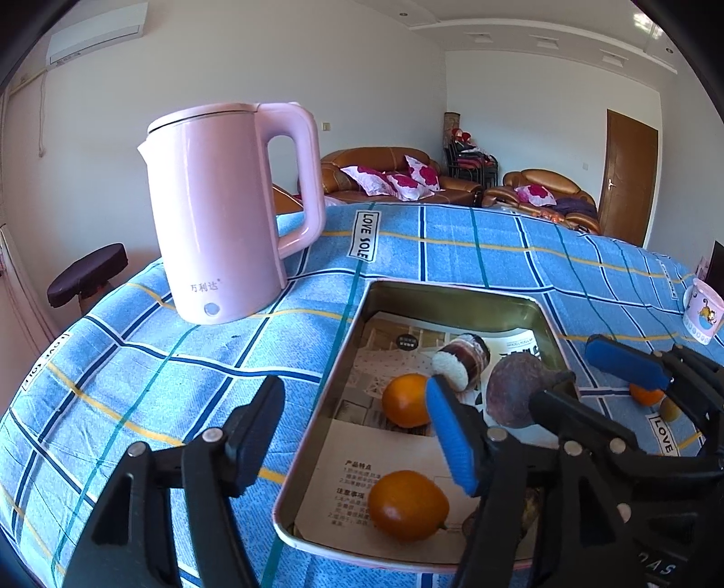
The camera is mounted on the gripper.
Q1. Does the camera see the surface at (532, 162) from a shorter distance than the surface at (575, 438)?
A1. Nope

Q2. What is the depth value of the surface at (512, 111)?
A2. Roughly 2788 millimetres from the viewpoint.

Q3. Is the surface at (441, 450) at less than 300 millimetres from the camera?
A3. Yep

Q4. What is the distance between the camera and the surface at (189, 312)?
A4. Around 257 millimetres.

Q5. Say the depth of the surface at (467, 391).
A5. About 183 millimetres.

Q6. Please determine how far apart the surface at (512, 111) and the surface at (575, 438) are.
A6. Estimated: 4615 millimetres.

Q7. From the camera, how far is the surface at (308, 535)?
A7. It's 105 millimetres away.

